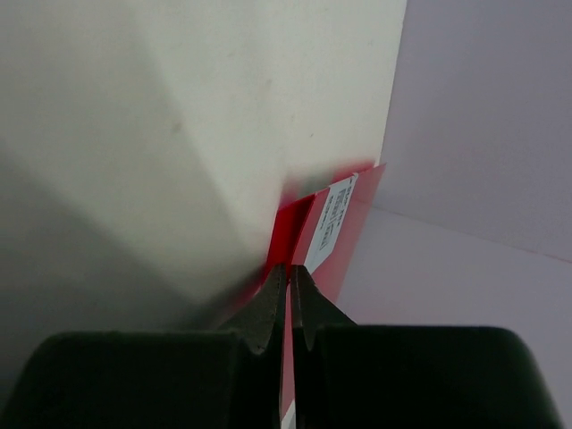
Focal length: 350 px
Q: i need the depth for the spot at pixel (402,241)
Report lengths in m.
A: 0.559 m
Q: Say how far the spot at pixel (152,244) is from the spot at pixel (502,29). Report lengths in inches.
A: 13.5 in
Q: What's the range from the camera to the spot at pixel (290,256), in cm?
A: 16.3 cm
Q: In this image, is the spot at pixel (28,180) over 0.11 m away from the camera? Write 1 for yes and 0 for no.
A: 0
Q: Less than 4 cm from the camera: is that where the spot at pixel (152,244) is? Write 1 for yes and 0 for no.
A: 0
